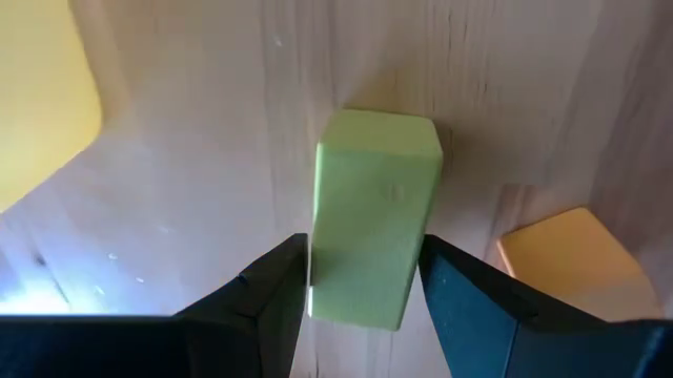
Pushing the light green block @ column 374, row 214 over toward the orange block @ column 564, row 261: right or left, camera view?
right
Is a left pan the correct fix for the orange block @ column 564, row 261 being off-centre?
no
